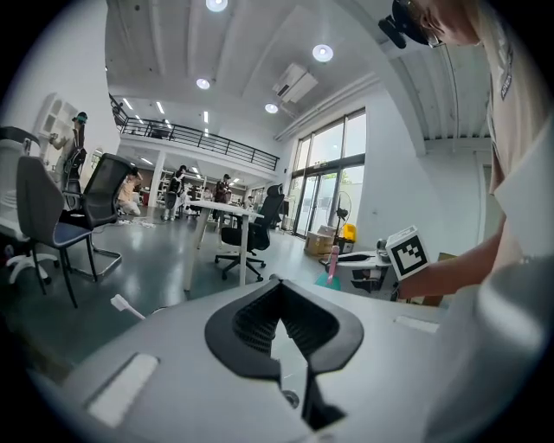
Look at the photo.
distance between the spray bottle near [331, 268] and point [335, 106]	5.11 metres
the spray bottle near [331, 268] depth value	0.24 metres
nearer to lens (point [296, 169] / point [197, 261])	Point [197, 261]
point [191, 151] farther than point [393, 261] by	3.91 metres
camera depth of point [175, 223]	2.67 metres
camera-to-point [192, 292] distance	0.88 metres
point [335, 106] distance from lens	3.25 metres
